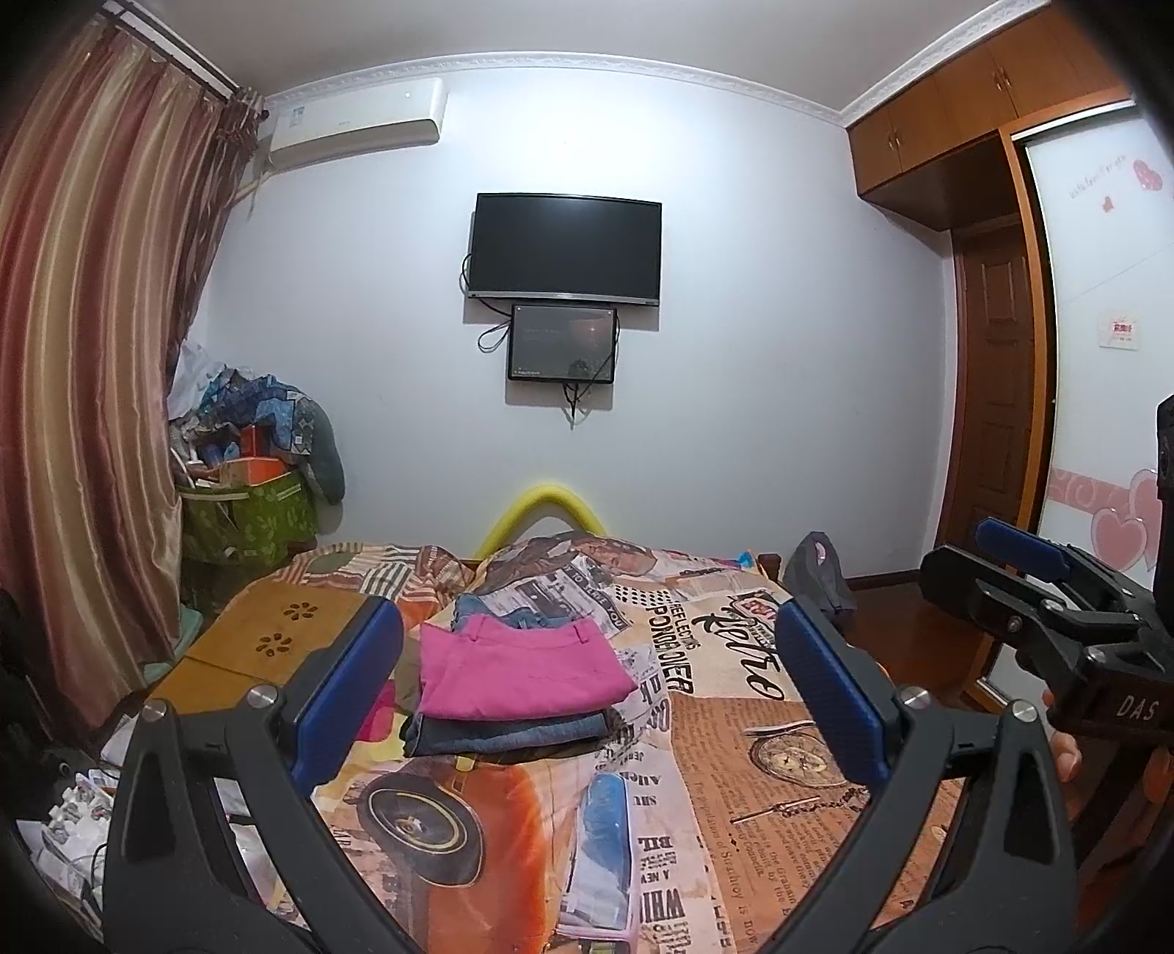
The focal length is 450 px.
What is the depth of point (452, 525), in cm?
178.2
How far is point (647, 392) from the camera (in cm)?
175.7
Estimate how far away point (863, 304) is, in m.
1.765
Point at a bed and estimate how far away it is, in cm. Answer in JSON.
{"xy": [770, 742], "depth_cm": 46.4}
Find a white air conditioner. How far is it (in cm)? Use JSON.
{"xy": [353, 122], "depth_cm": 127.0}
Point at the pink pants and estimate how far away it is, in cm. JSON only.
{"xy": [518, 665], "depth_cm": 53.2}
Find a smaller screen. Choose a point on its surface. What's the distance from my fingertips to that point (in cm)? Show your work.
Where the fingertips would meet: at (588, 590), depth ≈ 13.1 cm
Smaller screen: at (562, 343), depth ≈ 161.6 cm
Ahead = object depth − fingertip depth = 161.6 − 13.1 = 148.5 cm
Right of the fingertips ≈ -10.0 cm
Down from the fingertips ≈ -51.0 cm
Total distance = √(ahead² + right² + down²) = √(148.5² + (-10.0)² + (-51.0)²) = 157.3 cm
